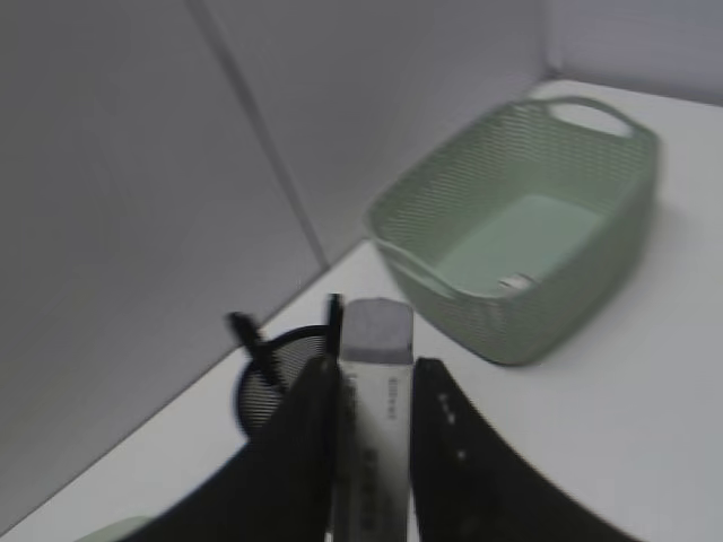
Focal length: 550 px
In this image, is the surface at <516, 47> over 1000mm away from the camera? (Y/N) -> N
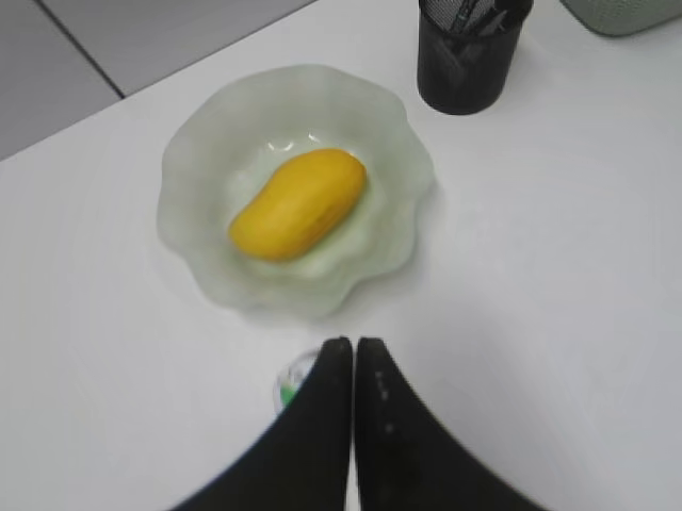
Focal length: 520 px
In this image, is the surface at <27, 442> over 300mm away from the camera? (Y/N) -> Y
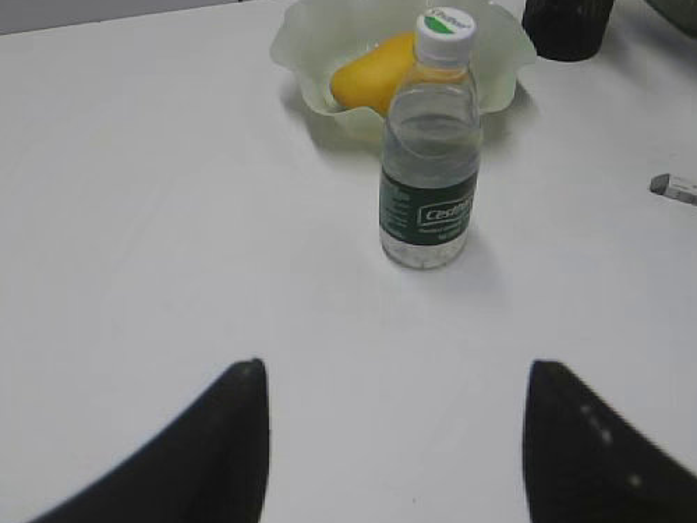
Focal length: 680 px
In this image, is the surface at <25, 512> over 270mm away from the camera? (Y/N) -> Y
